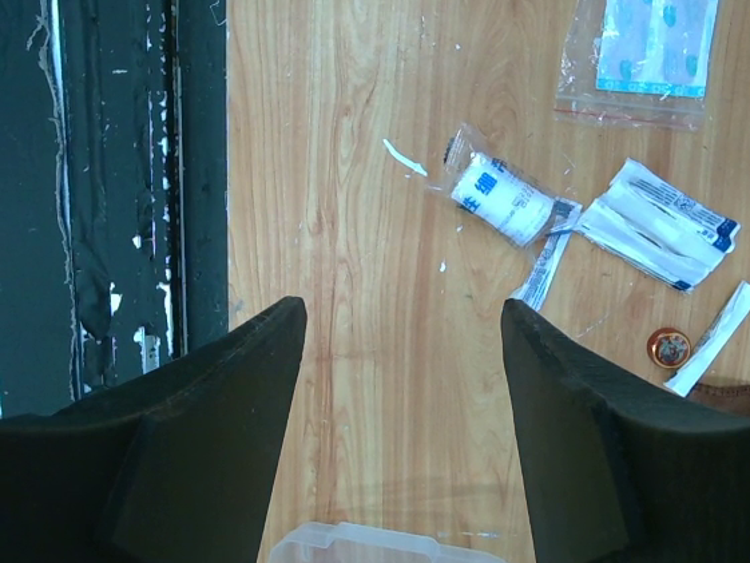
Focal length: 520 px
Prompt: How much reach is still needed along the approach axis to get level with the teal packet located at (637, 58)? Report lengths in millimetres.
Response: 200

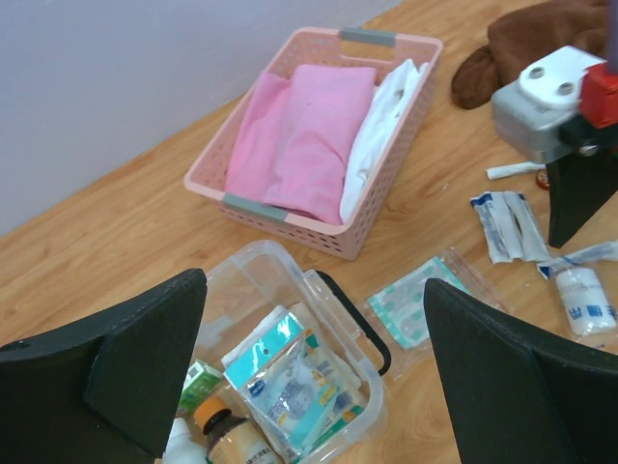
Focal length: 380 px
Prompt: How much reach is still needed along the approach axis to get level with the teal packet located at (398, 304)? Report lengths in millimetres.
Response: 113

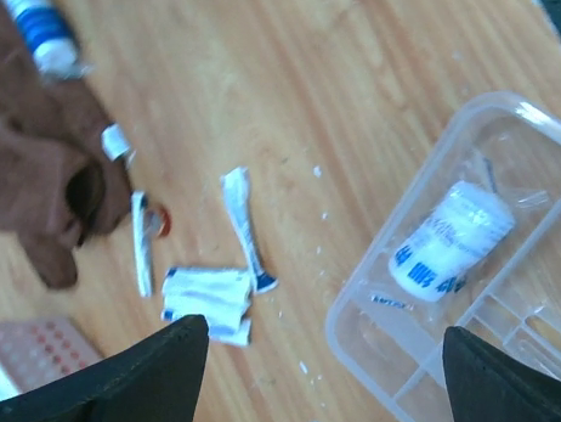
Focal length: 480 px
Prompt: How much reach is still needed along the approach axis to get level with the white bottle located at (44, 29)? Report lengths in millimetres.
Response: 304

